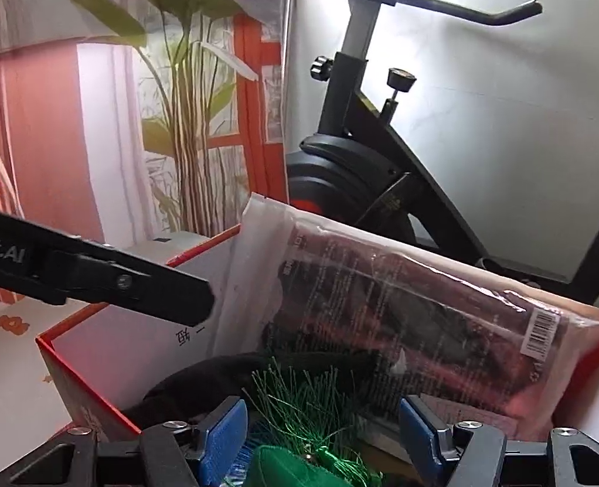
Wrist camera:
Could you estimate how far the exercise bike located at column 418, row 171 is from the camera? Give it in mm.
Roughly 816 millimetres.
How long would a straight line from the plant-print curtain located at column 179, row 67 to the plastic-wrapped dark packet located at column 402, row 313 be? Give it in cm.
That's roughly 52.0 centimetres.
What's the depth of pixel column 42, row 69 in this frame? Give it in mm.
Looks like 447 millimetres.
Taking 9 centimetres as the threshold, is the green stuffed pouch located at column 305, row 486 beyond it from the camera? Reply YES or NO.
YES
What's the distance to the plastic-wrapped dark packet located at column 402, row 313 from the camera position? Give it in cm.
I'd estimate 29.4 centimetres.
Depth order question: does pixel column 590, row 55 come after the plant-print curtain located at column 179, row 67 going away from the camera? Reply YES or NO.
YES
